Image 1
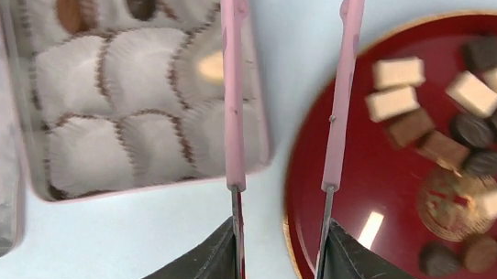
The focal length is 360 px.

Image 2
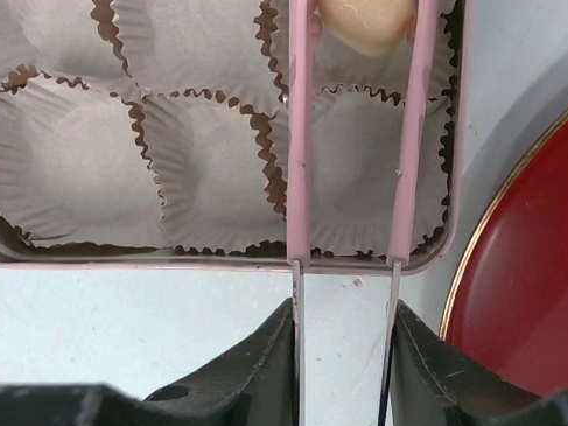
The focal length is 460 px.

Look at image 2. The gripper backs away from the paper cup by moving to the right.
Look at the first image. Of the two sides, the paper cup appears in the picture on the left.
